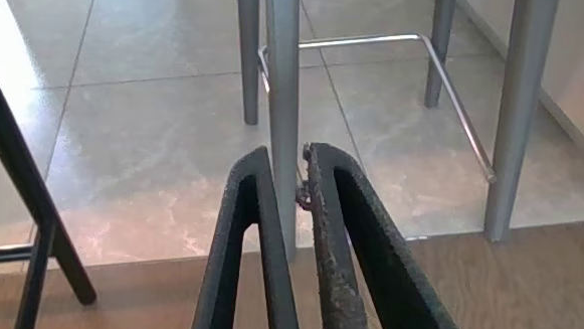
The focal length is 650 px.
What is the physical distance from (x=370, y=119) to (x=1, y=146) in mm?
830

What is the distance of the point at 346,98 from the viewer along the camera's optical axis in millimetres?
1479

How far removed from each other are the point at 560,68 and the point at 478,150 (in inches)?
11.39

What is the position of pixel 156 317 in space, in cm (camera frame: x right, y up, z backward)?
(-20.9, -23.3, -97.1)

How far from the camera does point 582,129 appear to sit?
1.18 meters

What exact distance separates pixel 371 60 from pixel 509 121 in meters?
0.68

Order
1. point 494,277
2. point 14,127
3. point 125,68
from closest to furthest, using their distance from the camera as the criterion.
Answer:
1. point 14,127
2. point 494,277
3. point 125,68

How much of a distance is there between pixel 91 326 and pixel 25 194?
251 mm

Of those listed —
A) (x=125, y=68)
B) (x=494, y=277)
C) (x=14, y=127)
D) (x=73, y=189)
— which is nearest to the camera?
(x=14, y=127)

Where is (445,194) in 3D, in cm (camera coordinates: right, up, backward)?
(27.7, -5.6, -120.5)

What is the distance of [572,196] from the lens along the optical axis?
3.929 ft

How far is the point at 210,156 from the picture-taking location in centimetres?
130.0

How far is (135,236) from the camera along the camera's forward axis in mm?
1113

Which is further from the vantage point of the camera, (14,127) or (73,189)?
(73,189)

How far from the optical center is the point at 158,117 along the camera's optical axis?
1.42 meters

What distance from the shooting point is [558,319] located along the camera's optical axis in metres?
0.97

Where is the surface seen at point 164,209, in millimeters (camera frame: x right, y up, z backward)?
(-236, -83, -1168)

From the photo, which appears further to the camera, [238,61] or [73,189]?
[238,61]

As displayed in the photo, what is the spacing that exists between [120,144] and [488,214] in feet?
2.42

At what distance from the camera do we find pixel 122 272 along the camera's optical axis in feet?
3.44

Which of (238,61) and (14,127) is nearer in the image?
(14,127)

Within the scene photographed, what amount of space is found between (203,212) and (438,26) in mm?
606

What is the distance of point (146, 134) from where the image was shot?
136.2 centimetres
